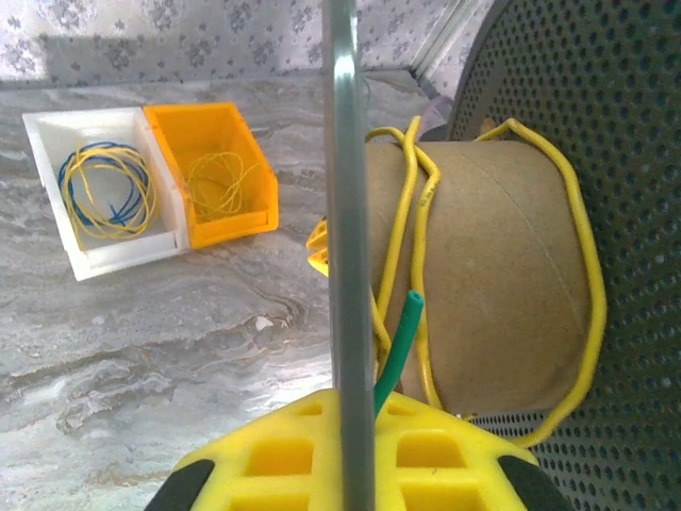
Prompt: Check if the yellow coil near (226, 176) is closer to camera than point (297, 36).
Response: Yes.

Prompt: Could you estimate how far point (235, 378) is from the camera?
Response: 18.7 inches.

Prompt: Say the depth of the white bin near (118, 257).
Response: 17.7 inches.

Prompt: From the camera, how far is point (270, 31)?
Response: 27.4 inches.

